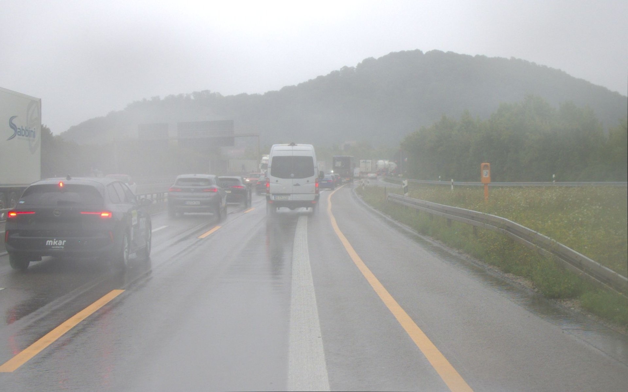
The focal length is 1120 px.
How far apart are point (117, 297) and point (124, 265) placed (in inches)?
106

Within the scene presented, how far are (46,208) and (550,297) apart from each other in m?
7.17

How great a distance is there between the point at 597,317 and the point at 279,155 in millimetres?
28420

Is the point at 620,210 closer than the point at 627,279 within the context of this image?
No

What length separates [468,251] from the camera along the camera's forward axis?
22573mm

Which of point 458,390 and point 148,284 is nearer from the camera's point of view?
point 458,390

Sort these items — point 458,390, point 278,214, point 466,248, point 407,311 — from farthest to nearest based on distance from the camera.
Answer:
1. point 278,214
2. point 466,248
3. point 407,311
4. point 458,390

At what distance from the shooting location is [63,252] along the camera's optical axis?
52.7 ft

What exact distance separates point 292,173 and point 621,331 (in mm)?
28981

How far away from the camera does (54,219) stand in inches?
634

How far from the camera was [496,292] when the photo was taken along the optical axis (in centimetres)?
1426

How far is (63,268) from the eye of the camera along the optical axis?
16276mm

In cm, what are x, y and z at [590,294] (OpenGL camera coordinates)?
(352, -128, -1417)

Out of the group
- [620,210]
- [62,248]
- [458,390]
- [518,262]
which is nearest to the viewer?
[458,390]

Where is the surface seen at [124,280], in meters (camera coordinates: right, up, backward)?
(-2.72, -1.28, -16.22)

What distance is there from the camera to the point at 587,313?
12.8 m

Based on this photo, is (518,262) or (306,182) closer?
(518,262)

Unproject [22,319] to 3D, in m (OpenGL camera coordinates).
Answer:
(-4.11, -1.81, -15.91)

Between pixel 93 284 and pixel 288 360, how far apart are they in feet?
25.0

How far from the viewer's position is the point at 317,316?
11816 mm

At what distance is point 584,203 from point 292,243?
10444mm

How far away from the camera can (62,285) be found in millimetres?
16050

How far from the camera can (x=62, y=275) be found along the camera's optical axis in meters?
16.1
